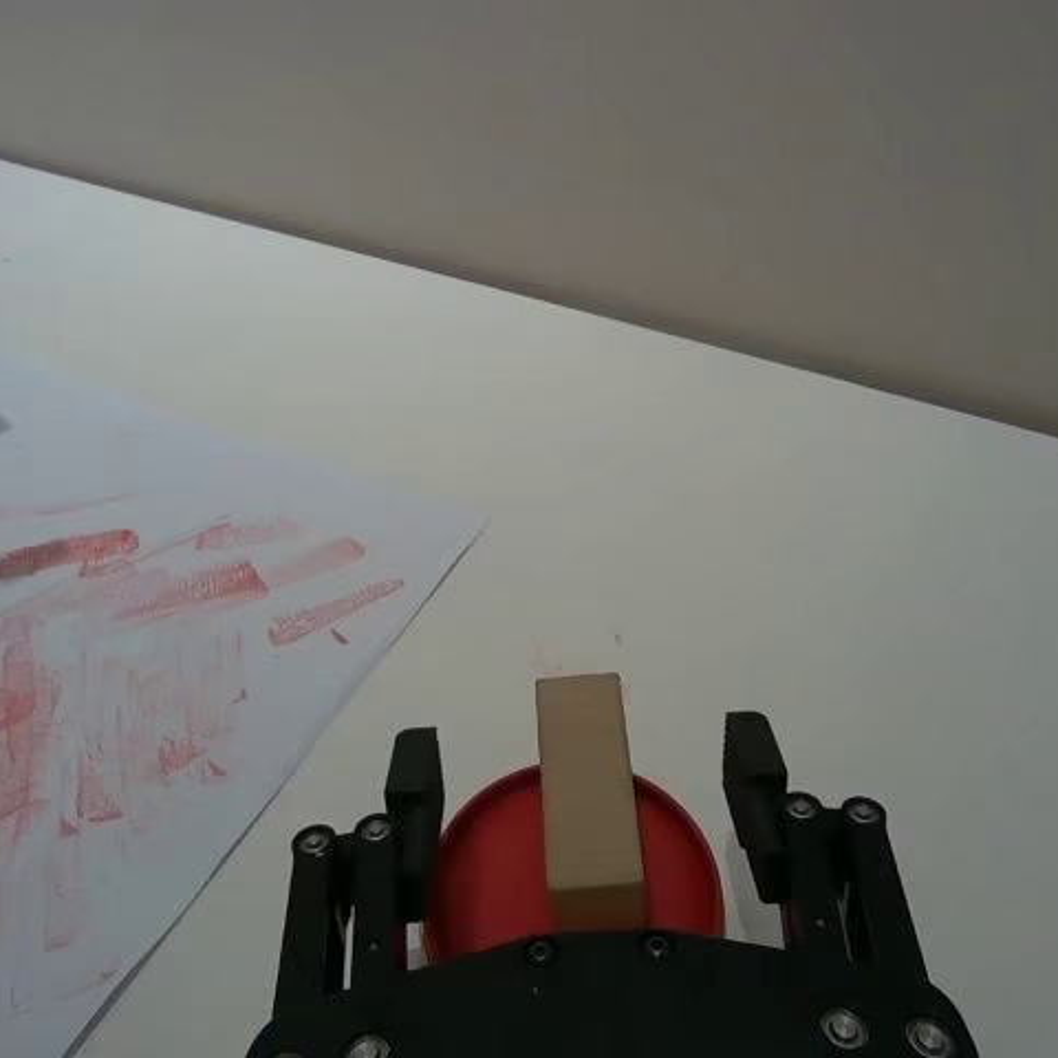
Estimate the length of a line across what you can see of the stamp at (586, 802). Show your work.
Actual size: about 1.6 cm
Opposite edges: (543, 806), (635, 798)
Apparent size = sqrt((635 - 543)^2 + (806 - 798)^2) = 92 px
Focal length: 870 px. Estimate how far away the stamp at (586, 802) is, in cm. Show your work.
Distance = focal length * actual size / apparent size = 870 * 1.6 / 92 = 15.1 cm
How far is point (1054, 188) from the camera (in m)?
0.281
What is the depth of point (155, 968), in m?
0.187
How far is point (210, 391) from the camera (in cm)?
34.8
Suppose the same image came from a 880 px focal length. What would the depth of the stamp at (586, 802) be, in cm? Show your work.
Distance = focal length * actual size / apparent size = 880 * 1.6 / 92 = 15.3 cm
